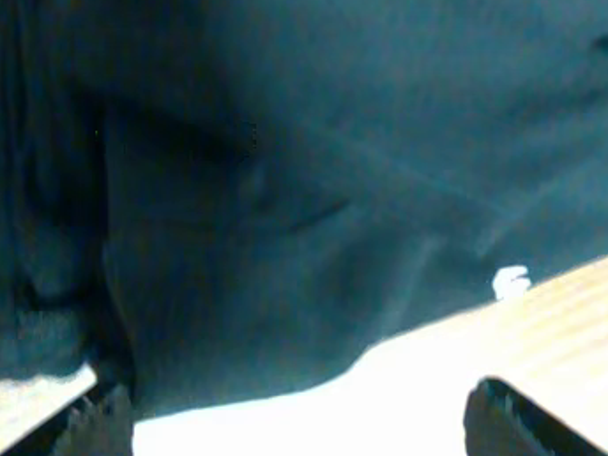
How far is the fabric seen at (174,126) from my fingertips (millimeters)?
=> 100
